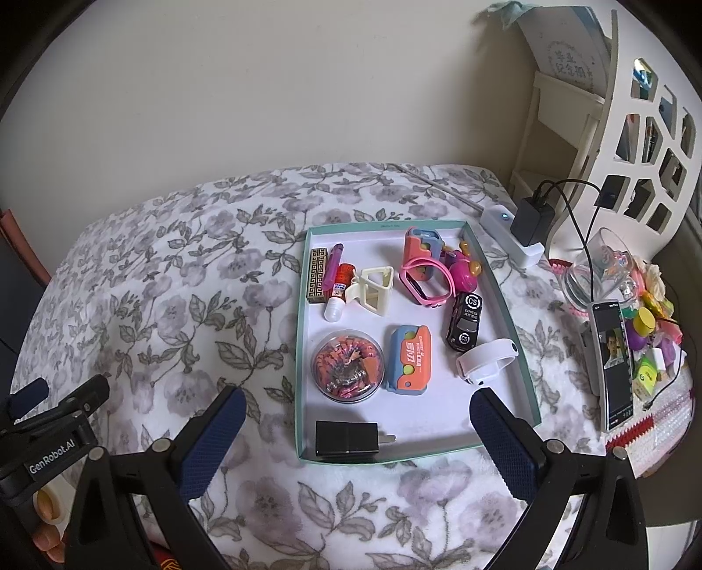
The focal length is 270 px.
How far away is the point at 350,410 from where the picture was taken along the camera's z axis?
249 millimetres

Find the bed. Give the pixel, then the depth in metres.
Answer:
(145, 281), 0.368 metres

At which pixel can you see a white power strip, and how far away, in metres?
[505, 233], 0.353 metres

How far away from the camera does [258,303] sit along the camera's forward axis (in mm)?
330

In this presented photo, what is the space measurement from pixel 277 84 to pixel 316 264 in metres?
0.413

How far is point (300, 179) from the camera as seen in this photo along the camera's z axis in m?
0.495

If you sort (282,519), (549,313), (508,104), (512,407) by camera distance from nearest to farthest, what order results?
(282,519) < (512,407) < (549,313) < (508,104)

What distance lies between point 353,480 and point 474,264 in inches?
10.45

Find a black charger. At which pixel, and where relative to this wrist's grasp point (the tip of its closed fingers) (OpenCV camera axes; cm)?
(531, 219), offset (23.7, -15.7, 16.7)

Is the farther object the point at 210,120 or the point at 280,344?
the point at 210,120

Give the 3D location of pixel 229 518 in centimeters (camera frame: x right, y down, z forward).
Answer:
(-12.4, 20.6, 18.3)

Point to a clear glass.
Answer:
(601, 268)

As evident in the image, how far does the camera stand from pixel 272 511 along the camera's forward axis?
19.2cm

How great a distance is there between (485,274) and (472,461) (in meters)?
0.225

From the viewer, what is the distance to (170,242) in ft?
1.380

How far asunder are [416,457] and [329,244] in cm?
29.4

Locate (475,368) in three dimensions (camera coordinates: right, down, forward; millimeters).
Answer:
(112, 56, 232)

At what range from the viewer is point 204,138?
1.512 ft

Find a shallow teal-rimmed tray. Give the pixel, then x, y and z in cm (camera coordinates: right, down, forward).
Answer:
(301,351), at (-5.5, 4.3, 26.7)

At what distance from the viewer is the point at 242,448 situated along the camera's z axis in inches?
9.01

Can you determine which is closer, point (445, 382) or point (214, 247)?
point (445, 382)

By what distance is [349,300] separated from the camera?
0.300 meters

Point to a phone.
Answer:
[614,364]
